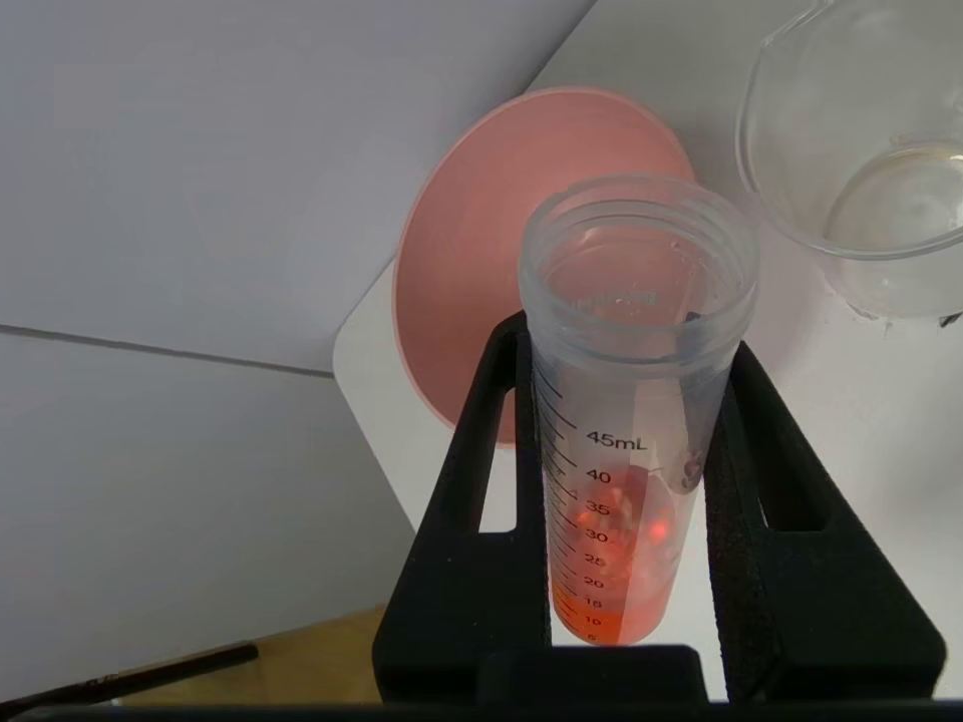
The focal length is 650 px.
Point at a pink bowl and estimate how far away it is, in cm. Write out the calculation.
Location: (565, 136)
Endpoints: (398, 343), (632, 101)
Span in the image = √((632 − 398)² + (343 − 101)²) = 337 px
Real span ≈ 14.4 cm
Depth = focal length × real span / span in the image = 650 × 14.4 / 337 = 27.8 cm
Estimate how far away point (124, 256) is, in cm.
30.7
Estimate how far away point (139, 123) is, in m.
0.27
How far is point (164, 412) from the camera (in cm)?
39.0
